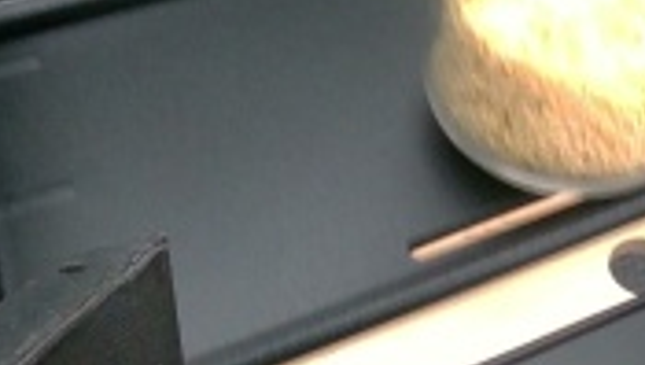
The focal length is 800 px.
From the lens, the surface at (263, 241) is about 20.5 cm away.
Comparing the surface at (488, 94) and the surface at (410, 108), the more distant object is the surface at (410, 108).
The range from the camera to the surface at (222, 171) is 22.2 cm.
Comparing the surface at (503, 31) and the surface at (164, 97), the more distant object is the surface at (164, 97).
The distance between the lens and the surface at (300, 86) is 24.0 cm.
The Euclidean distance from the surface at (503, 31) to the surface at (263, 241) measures 7.8 cm.
